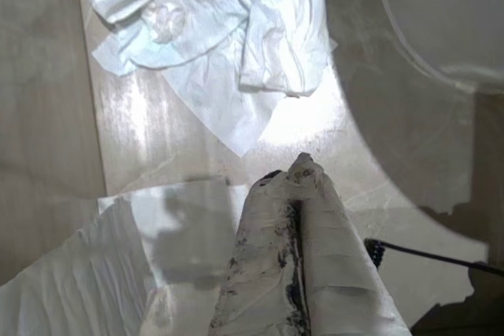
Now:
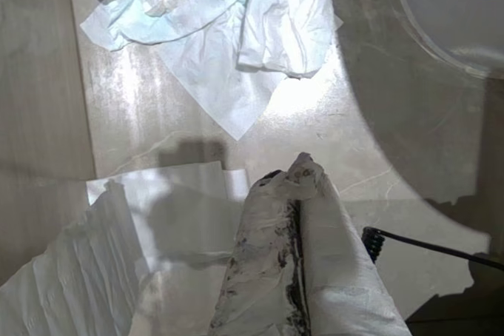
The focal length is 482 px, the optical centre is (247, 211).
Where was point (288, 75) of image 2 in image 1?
[287, 94]
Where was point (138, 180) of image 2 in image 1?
[145, 197]
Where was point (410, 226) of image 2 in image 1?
[409, 237]
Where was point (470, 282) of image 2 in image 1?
[470, 290]
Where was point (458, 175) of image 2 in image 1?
[453, 186]
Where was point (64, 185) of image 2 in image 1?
[76, 202]
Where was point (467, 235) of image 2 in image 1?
[465, 245]
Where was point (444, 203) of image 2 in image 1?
[442, 214]
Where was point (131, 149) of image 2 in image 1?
[139, 167]
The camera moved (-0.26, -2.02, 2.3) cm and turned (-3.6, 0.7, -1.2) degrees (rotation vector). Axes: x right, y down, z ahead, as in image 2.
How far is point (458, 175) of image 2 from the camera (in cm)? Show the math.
In image 1: (453, 186)
Lens distortion: small
With the camera's turn undone = (453, 186) rotated by (3.6, -0.7, 1.2) degrees = (448, 160)
Disparity in y = 160 - 175 = -15 px
Pixels from centre = 160 - 211 = -51 px
Depth = (focal length * move down - pixels from centre * move ahead) / disparity = (482 * (-2.02) - (-51) * 2.3) / (-15) = (-973.64 - (-117.3)) / (-15) = -856.34 / (-15) = 57.1 cm
